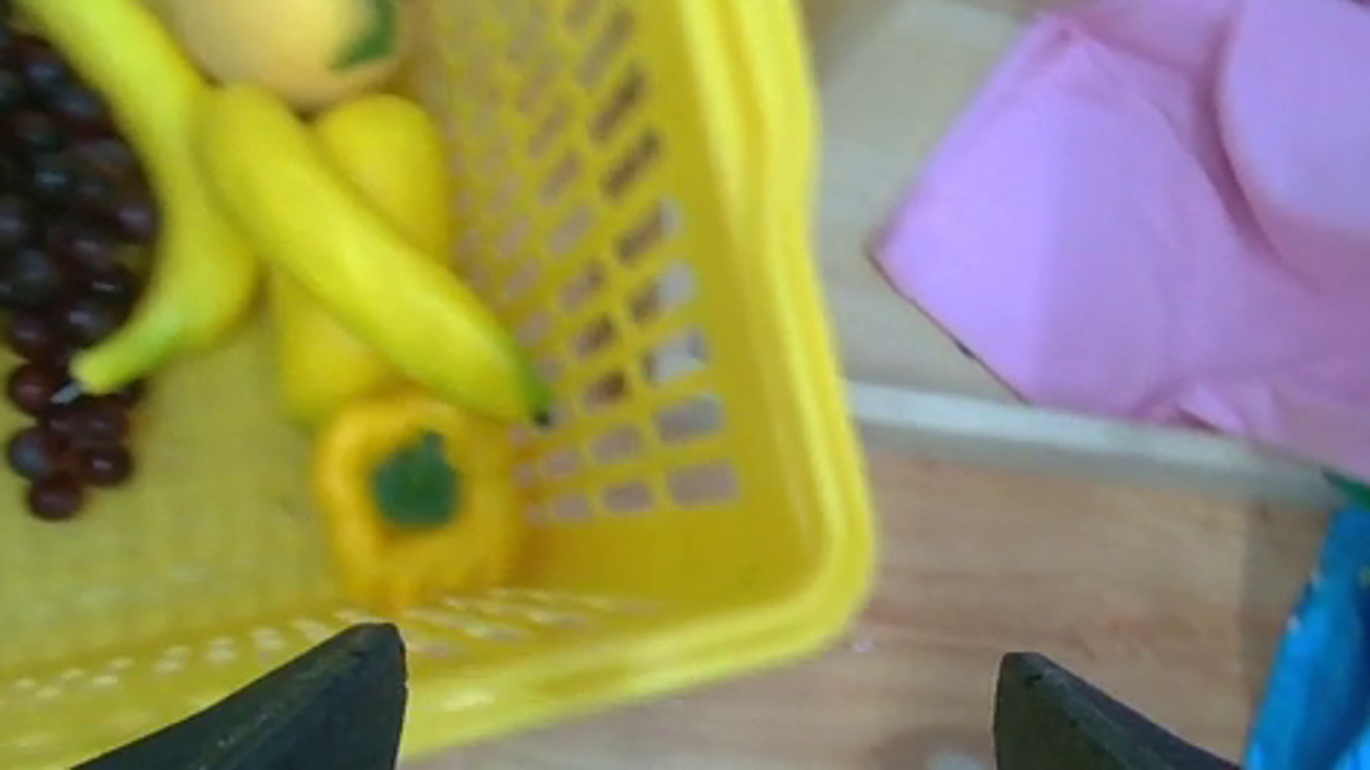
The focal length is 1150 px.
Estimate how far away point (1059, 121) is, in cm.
55.2
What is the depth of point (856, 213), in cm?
51.6
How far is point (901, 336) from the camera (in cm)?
51.6
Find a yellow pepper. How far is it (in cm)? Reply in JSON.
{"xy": [410, 486], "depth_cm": 36.3}
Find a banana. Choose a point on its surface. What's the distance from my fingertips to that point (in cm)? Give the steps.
Where the fingertips would meet: at (694, 664), depth ≈ 14.9 cm
Banana: at (342, 245), depth ≈ 34.0 cm
Forward = object depth − fingertip depth = 34.0 − 14.9 = 19.1 cm
Right of the fingertips ≈ -10.6 cm
Down from the fingertips ≈ -10.1 cm
Straight-line distance = √(forward² + right² + down²) = √(19.1² + (-10.6)² + (-10.1)²) = 24.1 cm
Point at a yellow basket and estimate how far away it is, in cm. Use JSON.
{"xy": [757, 307], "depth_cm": 24.0}
